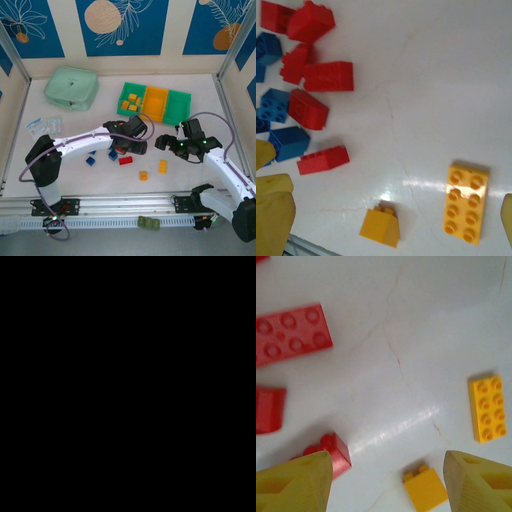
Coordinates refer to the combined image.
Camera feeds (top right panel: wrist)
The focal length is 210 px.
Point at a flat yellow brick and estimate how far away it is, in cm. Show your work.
Position in the image: (465, 202)
Edge pixels: (459, 237), (469, 167)
Span in pixels = √((469 − 459)² + (237 − 167)²) = 71 px
True span ≈ 6.2 cm
Depth = focal length × true span ÷ span in pixels = 210 × 6.2 ÷ 71 = 18.3 cm
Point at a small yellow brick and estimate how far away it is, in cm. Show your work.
Position in the image: (380, 226)
Edge pixels: (365, 218), (399, 230)
Span in pixels = √((399 − 365)² + (230 − 218)²) = 36 px
True span ≈ 4.0 cm
Depth = focal length × true span ÷ span in pixels = 210 × 4.0 ÷ 36 = 23.3 cm
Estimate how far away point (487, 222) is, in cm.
17.5
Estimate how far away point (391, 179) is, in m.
0.226
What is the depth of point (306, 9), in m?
0.211
